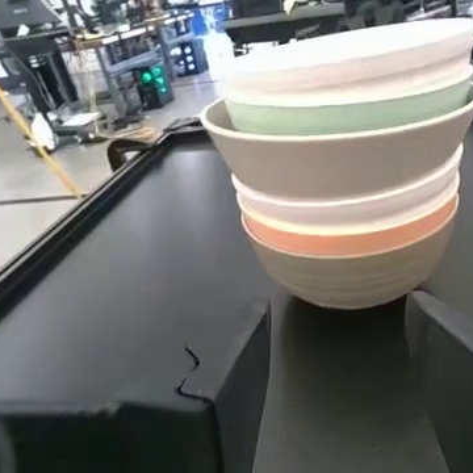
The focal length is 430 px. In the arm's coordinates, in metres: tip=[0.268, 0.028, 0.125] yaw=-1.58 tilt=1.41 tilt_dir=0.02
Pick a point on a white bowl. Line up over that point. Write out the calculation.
White bowl: pixel (386, 205)
Spot straight below the gripper: below the picture
Error right in the picture ≈ 0.031 m
Error up in the picture ≈ 0.123 m
Picture right, in the arm's axes = (cos(yaw), sin(yaw)) = (cos(-1.58), sin(-1.58)) = (-0.009, -1.000)
Picture up, in the arm's axes = (-sin(yaw), cos(yaw)) = (1.000, -0.009)
Move = error right * picture right + error up * picture up = 0.031 * (-0.009, -1.000) + 0.123 * (1.000, -0.009) = (0.123, -0.032) m
Goal = tip + move = (0.268, 0.028) + (0.123, -0.032) = (0.391, -0.004) m
Distance to move = sqrt(0.123^2 + (-0.032)^2) = 0.127 m
Lined up before moving (within 0.02 m)? 0.127 >= 0.02, so no
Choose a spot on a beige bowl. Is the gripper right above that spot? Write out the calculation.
Beige bowl: pixel (348, 164)
Spot straight below the gripper: below the picture
Error right in the picture ≈ 0.012 m
Error up in the picture ≈ 0.116 m
Picture right, in the arm's axes = (cos(yaw), sin(yaw)) = (cos(-1.58), sin(-1.58)) = (-0.009, -1.000)
Picture up, in the arm's axes = (-sin(yaw), cos(yaw)) = (1.000, -0.009)
Move = error right * picture right + error up * picture up = 0.012 * (-0.009, -1.000) + 0.116 * (1.000, -0.009) = (0.116, -0.013) m
Goal = tip + move = (0.268, 0.028) + (0.116, -0.013) = (0.384, 0.015) m
Distance to move = sqrt(0.116^2 + (-0.013)^2) = 0.117 m
Lined up (within 0.02 m)? 0.117 >= 0.02, so no
